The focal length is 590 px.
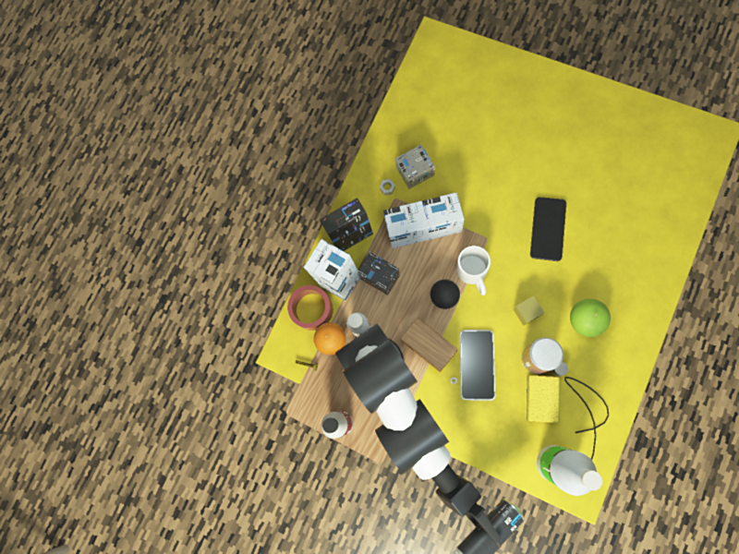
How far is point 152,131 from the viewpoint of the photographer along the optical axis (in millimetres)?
2284

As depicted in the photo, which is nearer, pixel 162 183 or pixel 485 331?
pixel 485 331

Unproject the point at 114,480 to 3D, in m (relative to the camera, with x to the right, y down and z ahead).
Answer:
(-0.866, 0.690, 2.012)

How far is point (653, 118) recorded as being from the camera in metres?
1.394

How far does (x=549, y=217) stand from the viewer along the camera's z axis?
1360mm

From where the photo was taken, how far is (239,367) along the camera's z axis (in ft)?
6.734

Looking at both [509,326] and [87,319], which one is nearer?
[509,326]

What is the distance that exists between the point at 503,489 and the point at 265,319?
3.178ft

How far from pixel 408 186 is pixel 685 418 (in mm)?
1216

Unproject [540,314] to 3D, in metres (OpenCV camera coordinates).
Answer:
(0.368, 0.080, 1.275)

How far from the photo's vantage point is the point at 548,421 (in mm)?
1239

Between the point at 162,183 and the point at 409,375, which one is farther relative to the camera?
the point at 162,183

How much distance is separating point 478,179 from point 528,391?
1.642 feet

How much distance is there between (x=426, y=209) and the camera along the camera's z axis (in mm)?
1300

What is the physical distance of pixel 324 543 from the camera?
1902 millimetres

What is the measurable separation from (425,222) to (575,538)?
118.8 centimetres

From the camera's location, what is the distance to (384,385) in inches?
40.01
